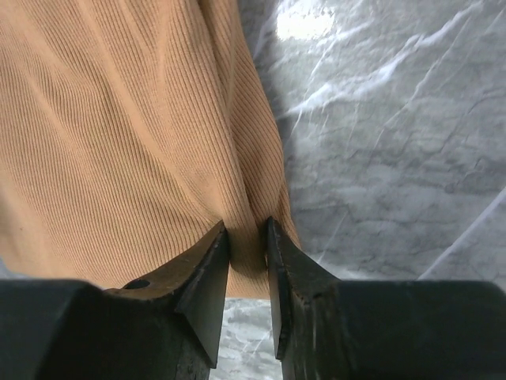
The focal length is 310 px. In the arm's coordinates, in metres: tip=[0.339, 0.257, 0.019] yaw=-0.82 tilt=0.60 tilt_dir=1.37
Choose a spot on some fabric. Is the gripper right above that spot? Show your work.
Fabric: pixel (139, 138)
Going straight down, the gripper lands at: (248, 226)
Offset right in the picture ~ -0.061 m
Offset up in the picture ~ 0.038 m
Picture right, in the arm's axes = (cos(yaw), sin(yaw)) = (cos(-0.82), sin(-0.82)) = (0.682, -0.731)
Picture up, in the arm's axes = (-sin(yaw), cos(yaw)) = (0.731, 0.682)
Move = offset right * picture right + offset up * picture up = -0.061 * (0.682, -0.731) + 0.038 * (0.731, 0.682) = (-0.014, 0.071) m
Target = tip + move = (0.339, 0.257) + (-0.014, 0.071) = (0.325, 0.328) m
Distance to move = sqrt((-0.014)**2 + 0.071**2) = 0.072 m
Lined up (within 0.02 m)? 0.072 >= 0.02, so no
